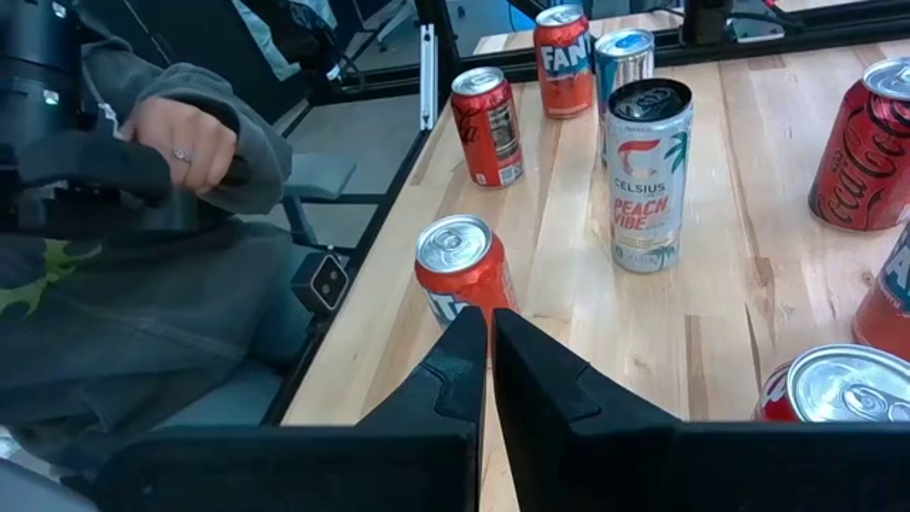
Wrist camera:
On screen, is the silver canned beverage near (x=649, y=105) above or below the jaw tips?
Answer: Above
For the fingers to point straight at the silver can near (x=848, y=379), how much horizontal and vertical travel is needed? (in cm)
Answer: 15.6 centimeters to the right and 6.2 centimeters down
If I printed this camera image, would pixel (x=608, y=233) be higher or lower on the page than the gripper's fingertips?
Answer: Higher
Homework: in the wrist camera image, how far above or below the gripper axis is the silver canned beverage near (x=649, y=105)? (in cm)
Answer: 3.9 centimeters up
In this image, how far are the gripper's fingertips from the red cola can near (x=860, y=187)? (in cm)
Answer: Approximately 38.7 centimeters
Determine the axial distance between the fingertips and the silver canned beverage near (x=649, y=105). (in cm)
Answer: Approximately 23.5 centimeters
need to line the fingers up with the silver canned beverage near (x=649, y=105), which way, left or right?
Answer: Right
